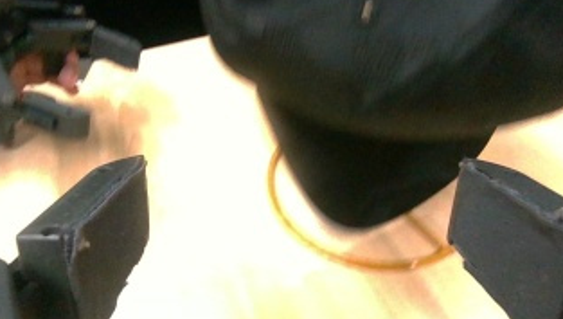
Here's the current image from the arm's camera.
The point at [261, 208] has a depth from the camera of 294 mm.
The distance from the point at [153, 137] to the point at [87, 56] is 88 mm.
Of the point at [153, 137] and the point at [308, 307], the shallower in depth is the point at [308, 307].
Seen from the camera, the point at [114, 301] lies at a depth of 77 mm.
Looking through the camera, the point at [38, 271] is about 61 mm away.
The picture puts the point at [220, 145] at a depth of 346 mm.
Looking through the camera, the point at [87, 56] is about 326 mm away.
